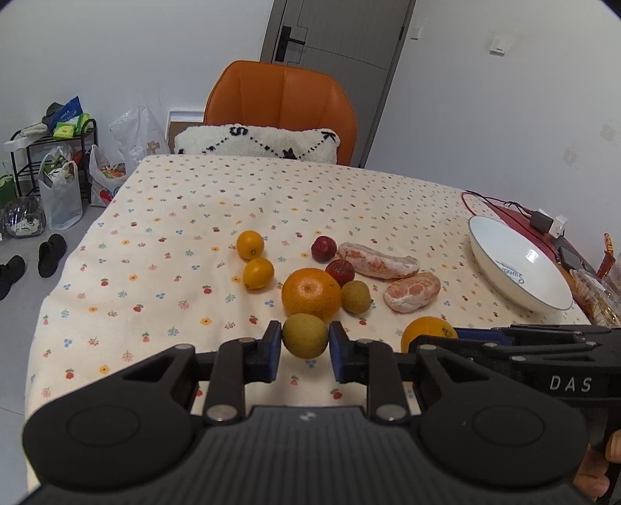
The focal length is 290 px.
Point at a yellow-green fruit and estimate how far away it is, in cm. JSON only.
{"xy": [305, 332], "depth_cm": 13.8}
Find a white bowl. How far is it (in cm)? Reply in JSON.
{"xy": [509, 260], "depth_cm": 37.9}
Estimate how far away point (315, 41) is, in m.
1.382
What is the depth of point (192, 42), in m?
1.211
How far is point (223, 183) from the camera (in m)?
0.363
